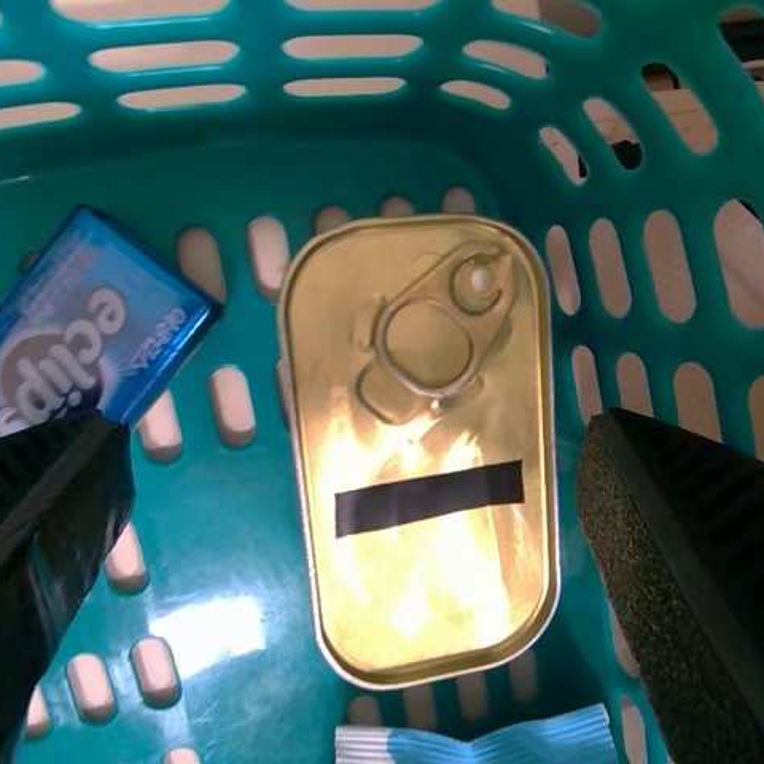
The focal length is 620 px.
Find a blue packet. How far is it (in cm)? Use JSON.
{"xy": [81, 333], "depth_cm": 13.9}
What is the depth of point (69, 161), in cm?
15.0
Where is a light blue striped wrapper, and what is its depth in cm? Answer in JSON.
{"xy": [510, 739], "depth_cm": 17.9}
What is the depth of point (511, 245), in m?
0.13
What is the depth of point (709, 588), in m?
0.07
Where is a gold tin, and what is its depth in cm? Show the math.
Pixel: (424, 596)
Edge pixels: (406, 218), (442, 678)
Apparent size = sqrt((442 - 406)^2 + (678 - 218)^2) = 461 px
Real size ≈ 10.2 cm
Distance from the camera = focal length * real size / apparent size = 620 * 10.2 / 461 = 13.7 cm
